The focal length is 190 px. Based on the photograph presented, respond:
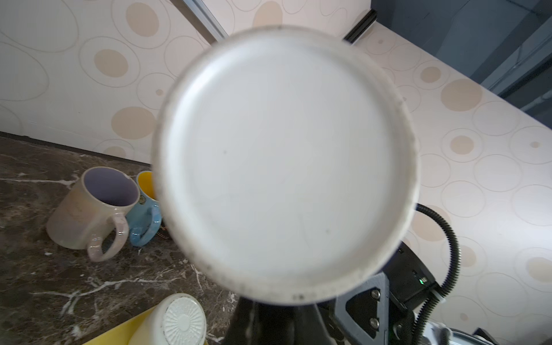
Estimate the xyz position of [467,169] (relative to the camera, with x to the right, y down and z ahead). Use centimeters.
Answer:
(59.7, -0.8, 59.5)

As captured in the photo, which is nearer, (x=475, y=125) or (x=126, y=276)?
(x=126, y=276)

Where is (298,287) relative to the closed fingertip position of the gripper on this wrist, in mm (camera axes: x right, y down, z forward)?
(7, -26, -49)

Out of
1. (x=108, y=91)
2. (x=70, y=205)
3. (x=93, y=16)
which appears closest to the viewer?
(x=70, y=205)

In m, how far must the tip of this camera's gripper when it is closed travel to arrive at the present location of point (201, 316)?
0.319

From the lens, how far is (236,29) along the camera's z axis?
51.0 centimetres

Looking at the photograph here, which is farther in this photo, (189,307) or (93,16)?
(93,16)

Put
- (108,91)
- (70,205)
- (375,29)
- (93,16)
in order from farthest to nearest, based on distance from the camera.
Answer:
(375,29)
(108,91)
(93,16)
(70,205)

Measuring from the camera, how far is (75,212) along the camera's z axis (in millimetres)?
302

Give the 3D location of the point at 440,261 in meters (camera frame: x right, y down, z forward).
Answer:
(0.503, 0.251, 0.581)

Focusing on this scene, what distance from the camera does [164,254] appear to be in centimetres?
46.0

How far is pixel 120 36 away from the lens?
0.396m

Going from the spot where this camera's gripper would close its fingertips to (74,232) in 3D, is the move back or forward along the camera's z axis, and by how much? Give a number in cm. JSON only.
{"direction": "forward", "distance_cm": 21.8}

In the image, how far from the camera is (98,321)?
299mm

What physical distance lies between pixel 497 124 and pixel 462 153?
118mm

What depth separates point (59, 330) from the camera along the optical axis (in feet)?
0.863

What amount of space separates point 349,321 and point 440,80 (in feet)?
2.727

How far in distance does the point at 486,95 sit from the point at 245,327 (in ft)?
2.989

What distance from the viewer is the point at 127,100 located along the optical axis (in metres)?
0.487

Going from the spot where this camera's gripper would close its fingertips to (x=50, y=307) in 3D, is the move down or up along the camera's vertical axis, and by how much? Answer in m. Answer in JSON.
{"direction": "down", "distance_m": 0.126}

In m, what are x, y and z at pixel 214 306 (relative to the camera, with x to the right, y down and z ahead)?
(-0.144, 0.304, 0.468)

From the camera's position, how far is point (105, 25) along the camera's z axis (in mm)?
372

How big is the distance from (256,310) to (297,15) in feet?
2.357

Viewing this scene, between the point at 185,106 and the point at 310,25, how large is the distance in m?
0.754

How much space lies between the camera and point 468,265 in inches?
22.01

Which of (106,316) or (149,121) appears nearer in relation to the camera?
(106,316)

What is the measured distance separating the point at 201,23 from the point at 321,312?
0.547 meters
